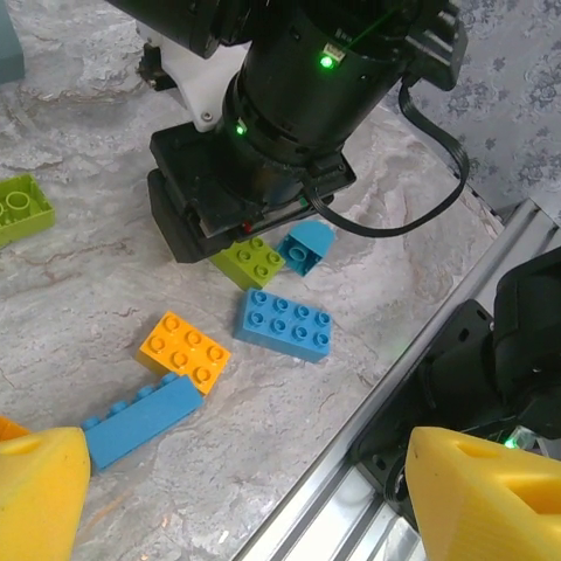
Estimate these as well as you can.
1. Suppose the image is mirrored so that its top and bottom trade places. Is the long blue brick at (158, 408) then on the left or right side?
left
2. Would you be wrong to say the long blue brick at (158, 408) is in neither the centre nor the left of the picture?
yes
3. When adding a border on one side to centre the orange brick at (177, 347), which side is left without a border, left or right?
right
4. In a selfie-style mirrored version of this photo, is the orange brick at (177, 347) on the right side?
yes
